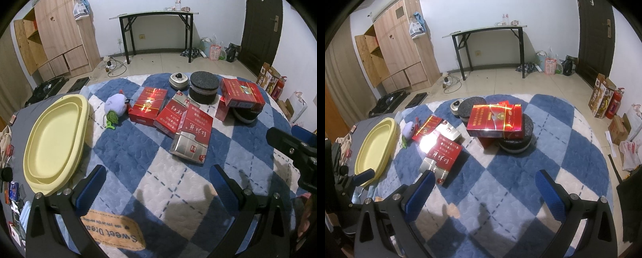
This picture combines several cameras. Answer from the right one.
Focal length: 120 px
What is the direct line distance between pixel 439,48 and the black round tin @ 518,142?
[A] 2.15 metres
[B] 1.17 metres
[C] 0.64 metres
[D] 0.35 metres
[A] 2.15 metres
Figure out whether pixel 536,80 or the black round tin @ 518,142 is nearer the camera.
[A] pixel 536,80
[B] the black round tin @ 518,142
[B] the black round tin @ 518,142
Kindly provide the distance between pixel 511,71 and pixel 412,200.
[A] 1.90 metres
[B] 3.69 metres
[A] 1.90 metres
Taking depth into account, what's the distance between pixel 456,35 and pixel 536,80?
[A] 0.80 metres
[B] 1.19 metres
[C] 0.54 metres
[B] 1.19 metres
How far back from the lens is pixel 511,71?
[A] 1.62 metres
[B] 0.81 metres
[A] 1.62 metres
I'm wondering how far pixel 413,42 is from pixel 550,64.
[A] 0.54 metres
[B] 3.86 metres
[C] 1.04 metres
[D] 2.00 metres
[D] 2.00 metres
